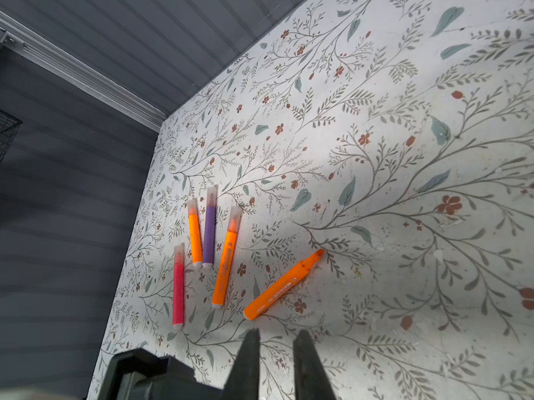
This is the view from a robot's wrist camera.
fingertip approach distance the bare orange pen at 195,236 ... 28.5 cm
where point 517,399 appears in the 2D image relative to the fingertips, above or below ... below
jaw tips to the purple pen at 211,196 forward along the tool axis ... 32.1 cm
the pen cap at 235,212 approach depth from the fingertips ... 25.5 cm
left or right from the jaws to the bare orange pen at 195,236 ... left
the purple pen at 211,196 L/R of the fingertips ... left
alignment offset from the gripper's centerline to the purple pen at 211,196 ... left: 11.2 cm, then down: 8.3 cm
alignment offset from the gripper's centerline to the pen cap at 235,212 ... left: 6.1 cm, then down: 7.8 cm
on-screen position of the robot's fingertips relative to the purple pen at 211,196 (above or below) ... below
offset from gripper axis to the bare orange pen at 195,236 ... left: 13.8 cm, then down: 13.6 cm
